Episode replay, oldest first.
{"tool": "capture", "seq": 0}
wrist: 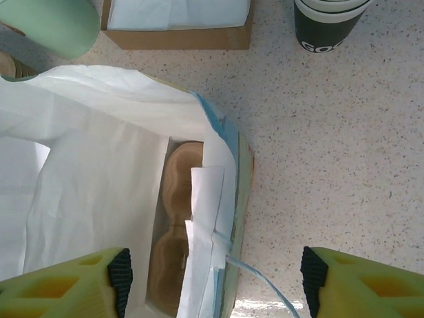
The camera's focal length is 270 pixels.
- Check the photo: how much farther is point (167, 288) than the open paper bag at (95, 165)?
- Around 11.4 centimeters
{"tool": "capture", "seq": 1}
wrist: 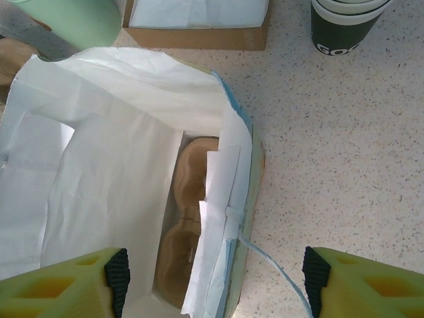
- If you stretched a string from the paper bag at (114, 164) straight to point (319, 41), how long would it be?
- Around 29.0 centimeters
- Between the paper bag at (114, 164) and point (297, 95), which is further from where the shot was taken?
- Point (297, 95)
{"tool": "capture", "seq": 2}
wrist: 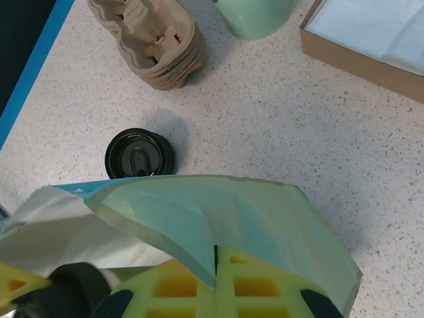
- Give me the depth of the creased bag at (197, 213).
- Around 9.4 centimeters
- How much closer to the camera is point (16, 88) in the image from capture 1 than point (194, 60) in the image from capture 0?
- 24.7 centimeters
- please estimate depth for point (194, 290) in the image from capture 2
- Around 7.0 centimeters
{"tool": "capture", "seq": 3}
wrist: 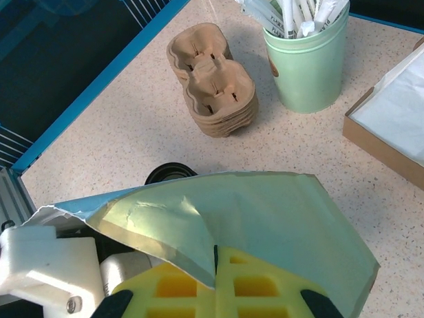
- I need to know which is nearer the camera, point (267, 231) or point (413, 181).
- Point (267, 231)
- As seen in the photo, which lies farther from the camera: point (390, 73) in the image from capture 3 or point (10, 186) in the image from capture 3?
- Point (10, 186) in the image from capture 3
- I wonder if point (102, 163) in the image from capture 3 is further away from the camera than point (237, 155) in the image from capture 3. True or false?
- True
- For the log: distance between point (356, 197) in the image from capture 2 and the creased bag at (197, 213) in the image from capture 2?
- Around 28.1 centimeters
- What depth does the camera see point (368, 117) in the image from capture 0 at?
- Around 34.1 centimeters
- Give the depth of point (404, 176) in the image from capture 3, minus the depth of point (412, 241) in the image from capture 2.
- 6.7 centimeters
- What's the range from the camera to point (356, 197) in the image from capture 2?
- Around 31.3 centimeters
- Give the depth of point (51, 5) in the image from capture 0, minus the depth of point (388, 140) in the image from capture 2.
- 5.0 centimeters
